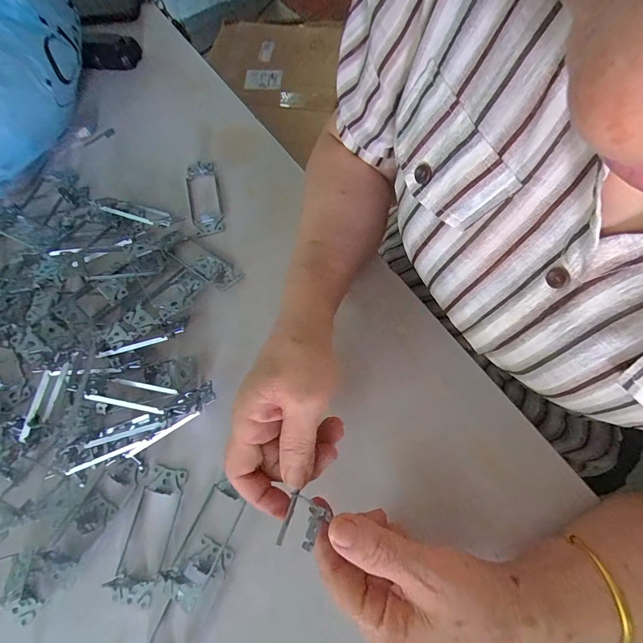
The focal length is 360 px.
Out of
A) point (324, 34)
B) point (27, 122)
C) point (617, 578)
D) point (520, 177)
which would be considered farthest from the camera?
point (324, 34)

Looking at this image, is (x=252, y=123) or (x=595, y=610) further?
(x=252, y=123)

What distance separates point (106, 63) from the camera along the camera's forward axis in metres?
0.50

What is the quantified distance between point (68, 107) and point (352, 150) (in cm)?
36.9

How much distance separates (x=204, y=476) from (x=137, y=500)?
61 millimetres

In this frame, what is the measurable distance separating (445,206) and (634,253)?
0.11 metres

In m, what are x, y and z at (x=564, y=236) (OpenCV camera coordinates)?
(0.143, -0.050, 0.209)

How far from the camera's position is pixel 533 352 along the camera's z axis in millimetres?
238

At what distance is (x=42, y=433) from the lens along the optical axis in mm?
337

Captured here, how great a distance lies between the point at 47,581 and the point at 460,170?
17.69 inches

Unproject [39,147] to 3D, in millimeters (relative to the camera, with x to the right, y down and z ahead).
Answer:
(-344, -212, 434)

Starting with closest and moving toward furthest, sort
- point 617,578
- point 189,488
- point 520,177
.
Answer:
point 520,177 → point 617,578 → point 189,488

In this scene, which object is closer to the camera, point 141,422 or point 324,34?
point 141,422

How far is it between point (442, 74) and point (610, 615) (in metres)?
0.35

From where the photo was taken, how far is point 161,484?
1.055 ft

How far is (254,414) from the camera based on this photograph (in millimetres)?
246

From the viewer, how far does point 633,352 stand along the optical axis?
196 mm

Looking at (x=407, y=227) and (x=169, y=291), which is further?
(x=169, y=291)

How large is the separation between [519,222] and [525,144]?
4.7 centimetres

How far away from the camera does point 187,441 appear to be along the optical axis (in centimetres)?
33.2

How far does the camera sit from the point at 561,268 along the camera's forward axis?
8.49 inches

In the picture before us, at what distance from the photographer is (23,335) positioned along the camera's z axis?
1.109 feet

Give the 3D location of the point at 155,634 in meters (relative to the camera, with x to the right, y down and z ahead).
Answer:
(-0.131, 0.247, 0.282)
